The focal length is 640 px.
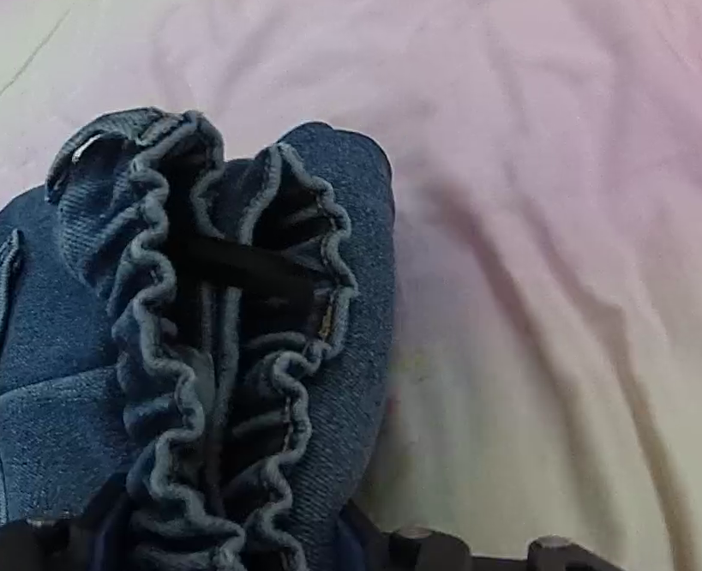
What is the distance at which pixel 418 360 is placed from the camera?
0.212 meters

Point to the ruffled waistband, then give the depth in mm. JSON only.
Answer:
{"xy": [227, 353], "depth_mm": 124}

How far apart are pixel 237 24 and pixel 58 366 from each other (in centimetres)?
23.6

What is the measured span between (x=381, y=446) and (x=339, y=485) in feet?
0.293

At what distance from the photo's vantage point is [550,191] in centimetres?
20.8

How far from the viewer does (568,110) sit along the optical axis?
0.700 ft

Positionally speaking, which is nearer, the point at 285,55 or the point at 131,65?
the point at 285,55

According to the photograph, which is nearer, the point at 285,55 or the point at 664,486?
the point at 664,486

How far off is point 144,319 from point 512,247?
0.135 metres

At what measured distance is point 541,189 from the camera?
0.690 ft

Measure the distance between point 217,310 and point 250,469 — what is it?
3.3 centimetres

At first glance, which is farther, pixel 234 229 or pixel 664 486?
pixel 664 486

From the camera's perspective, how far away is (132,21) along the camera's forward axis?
0.369 m

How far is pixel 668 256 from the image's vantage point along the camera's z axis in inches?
7.21

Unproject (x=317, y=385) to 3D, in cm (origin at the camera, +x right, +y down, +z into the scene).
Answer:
(-0.7, 2.0, 13.0)

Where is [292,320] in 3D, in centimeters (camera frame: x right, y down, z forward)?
(-1.2, 0.7, 13.2)

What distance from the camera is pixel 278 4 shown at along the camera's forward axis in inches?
12.07

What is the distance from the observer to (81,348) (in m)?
0.143
